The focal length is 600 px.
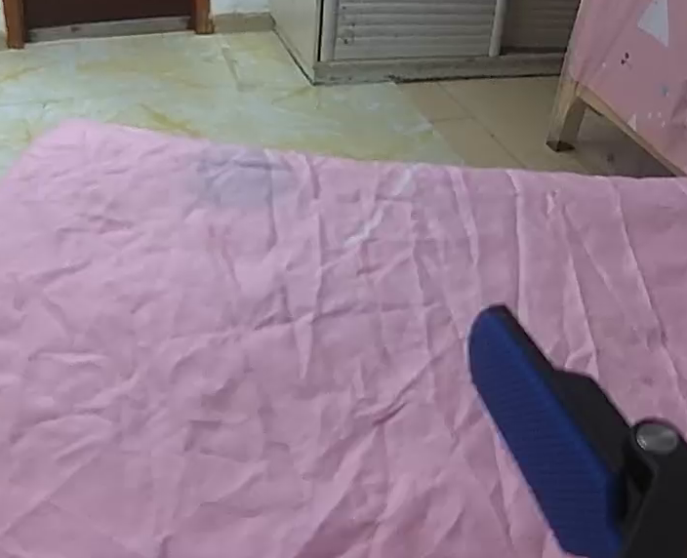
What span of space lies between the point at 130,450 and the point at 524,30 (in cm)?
252.7

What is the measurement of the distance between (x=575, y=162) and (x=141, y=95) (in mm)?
1501

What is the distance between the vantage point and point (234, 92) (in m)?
2.003

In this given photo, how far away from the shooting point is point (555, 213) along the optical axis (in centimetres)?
29.8

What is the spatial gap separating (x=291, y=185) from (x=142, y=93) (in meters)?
1.875

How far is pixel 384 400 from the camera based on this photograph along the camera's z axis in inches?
8.11

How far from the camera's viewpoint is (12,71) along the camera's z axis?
198.0 centimetres

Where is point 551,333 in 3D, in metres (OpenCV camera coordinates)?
(0.086, 0.025, 0.237)

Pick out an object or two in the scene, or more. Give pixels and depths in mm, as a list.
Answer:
- pale tiled floor (119, 93): 1922 mm
- wrinkled pink cloth (265, 395): 201 mm

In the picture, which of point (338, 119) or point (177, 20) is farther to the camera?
point (177, 20)

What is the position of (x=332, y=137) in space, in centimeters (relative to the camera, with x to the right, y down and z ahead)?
(-3.1, -44.1, 184.6)

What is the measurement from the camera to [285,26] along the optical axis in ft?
7.547

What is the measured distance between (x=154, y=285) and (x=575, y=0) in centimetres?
262.0

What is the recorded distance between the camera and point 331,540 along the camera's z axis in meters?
0.165

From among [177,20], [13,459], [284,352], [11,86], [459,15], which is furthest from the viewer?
[177,20]

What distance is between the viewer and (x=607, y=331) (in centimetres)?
24.1

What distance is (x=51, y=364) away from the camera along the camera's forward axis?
0.633 ft

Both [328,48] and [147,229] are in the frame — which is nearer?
[147,229]
